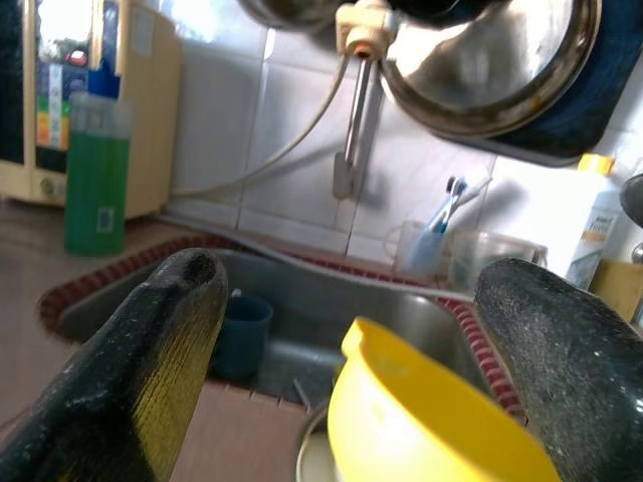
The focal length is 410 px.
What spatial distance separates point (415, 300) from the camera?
57.8 cm

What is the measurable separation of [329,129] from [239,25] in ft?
0.700

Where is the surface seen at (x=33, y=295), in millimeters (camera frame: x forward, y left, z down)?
(348, 253, 51)

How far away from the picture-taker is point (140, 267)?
48.0 cm

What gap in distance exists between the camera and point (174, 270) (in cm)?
8.3

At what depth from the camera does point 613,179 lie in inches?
21.49

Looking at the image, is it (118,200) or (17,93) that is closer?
(118,200)

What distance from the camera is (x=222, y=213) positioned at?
0.693 metres

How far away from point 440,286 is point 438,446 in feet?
1.550

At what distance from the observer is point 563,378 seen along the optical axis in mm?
69

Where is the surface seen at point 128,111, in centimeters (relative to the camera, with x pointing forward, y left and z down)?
(44.4, 21.7, -13.9)

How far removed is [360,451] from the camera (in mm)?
160

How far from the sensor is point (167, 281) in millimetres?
77

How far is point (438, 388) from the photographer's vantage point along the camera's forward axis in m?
0.236

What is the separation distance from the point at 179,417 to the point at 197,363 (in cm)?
1.1

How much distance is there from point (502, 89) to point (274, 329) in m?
0.464

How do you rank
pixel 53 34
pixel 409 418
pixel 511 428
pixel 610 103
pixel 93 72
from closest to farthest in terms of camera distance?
pixel 409 418 → pixel 511 428 → pixel 93 72 → pixel 53 34 → pixel 610 103

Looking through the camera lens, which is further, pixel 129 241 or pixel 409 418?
pixel 129 241

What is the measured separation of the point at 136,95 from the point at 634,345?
22.46 inches

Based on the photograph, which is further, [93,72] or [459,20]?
[459,20]

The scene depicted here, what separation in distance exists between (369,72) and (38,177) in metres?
0.476

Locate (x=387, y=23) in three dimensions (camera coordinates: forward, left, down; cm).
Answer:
(40.9, -6.4, -21.8)

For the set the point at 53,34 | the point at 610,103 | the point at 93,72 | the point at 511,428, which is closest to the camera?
the point at 511,428
